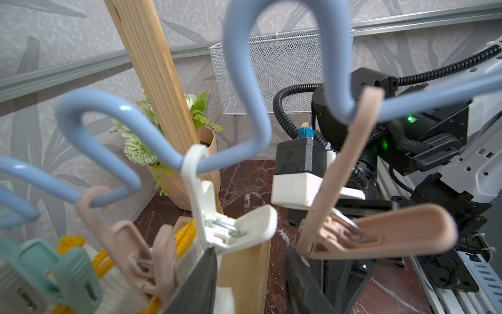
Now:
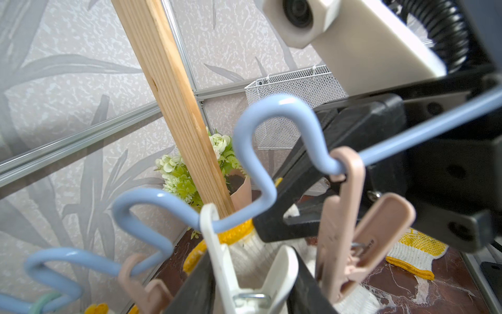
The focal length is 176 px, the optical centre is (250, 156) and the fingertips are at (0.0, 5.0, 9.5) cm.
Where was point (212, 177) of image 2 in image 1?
[184, 124]
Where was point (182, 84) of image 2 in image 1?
[150, 14]
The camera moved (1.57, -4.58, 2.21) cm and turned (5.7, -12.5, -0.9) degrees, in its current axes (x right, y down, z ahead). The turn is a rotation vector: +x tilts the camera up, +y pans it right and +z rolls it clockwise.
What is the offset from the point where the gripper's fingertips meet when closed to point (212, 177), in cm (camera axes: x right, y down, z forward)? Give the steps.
Match in image 1: (184, 124)
Lens distortion: small, but non-square pixels can throw off triangulation
Depth by eye ≈ 24.6 cm
Right of the camera ≈ -5.2 cm
Down from the camera ≈ 2.8 cm
From the fingertips = (right, down, depth) − fingertips = (-5.2, 2.8, 24.6) − (0.0, 5.0, 9.5) = (-5.2, -2.2, 15.1) cm
Would the fingertips close on that exact spot? no
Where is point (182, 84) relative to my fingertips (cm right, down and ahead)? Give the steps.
Match in image 1: (150, 14)
Lens distortion: small, but non-square pixels can throw off triangulation
Depth by eye ≈ 19.1 cm
Right of the camera ≈ -7.4 cm
Down from the camera ≈ -7.3 cm
From the fingertips = (right, down, depth) − fingertips = (-7.4, -7.3, 19.1) − (0.0, 5.0, 9.5) = (-7.4, -12.3, 9.6) cm
Would the fingertips close on that exact spot? no
